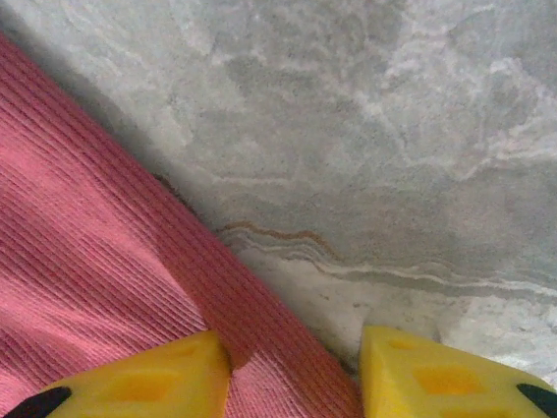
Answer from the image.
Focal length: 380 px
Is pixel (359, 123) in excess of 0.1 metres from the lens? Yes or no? no
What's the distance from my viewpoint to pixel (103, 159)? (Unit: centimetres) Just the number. 7.1
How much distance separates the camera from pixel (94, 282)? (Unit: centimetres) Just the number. 8.4
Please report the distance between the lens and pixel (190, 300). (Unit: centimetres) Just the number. 8.4
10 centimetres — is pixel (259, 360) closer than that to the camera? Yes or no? yes
